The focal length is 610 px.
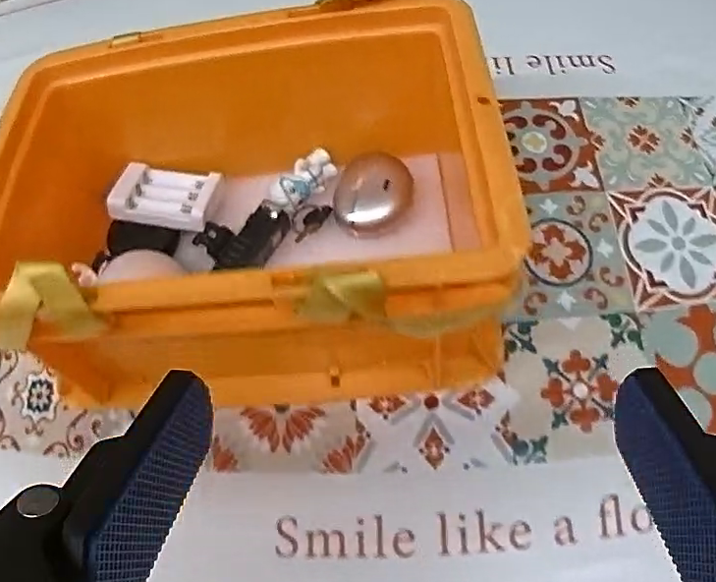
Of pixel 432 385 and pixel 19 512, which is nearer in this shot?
pixel 19 512

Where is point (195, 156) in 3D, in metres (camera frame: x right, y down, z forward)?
(-0.119, -0.094, 0.421)

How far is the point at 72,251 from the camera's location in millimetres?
385

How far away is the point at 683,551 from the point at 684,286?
1.126 ft

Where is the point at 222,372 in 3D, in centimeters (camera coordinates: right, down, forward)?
(-8.2, 5.0, 36.0)

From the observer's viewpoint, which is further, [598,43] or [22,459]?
[598,43]

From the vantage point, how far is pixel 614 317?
375mm

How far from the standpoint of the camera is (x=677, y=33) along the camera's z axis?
19.67 inches

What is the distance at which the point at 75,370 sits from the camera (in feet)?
1.096

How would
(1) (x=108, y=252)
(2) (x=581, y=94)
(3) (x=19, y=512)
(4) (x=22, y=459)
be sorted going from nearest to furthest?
(3) (x=19, y=512) → (4) (x=22, y=459) → (1) (x=108, y=252) → (2) (x=581, y=94)

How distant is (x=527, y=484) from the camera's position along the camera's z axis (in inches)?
13.12

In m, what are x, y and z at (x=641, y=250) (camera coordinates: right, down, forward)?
(0.200, -0.025, 0.395)

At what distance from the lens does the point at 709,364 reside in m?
0.348

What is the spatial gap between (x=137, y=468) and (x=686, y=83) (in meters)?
0.543

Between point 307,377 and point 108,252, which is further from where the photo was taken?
point 108,252

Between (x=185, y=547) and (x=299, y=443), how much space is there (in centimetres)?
9.8

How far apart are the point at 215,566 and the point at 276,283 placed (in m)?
0.194

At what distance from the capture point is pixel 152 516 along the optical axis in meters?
0.097

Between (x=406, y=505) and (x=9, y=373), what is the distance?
0.305m

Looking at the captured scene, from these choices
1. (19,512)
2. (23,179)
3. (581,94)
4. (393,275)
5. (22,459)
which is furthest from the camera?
(581,94)

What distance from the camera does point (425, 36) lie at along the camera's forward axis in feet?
1.111

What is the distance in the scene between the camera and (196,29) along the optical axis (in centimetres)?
33.9

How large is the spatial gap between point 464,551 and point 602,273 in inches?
8.09
